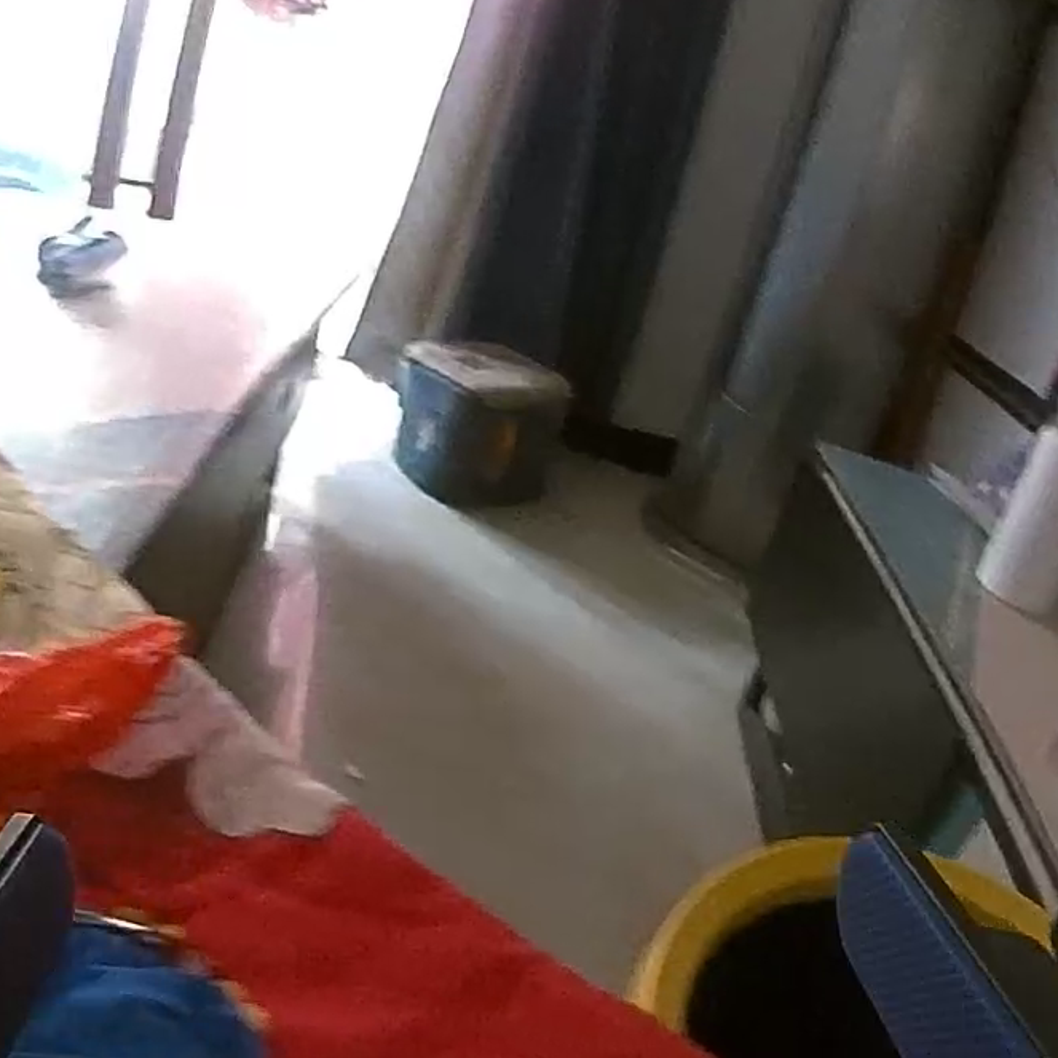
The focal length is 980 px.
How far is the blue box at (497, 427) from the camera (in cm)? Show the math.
Actual size ~ 31.8 cm
Opposite edges: (399, 423), (562, 431)
Size in the image = sqrt((562 - 399)**2 + (431 - 423)**2) = 163 px
Depth = focal length * actual size / size in the image = 980 * 31.8 / 163 = 191.2 cm
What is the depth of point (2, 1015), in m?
0.08
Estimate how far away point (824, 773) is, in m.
1.03
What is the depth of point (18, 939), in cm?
8.9
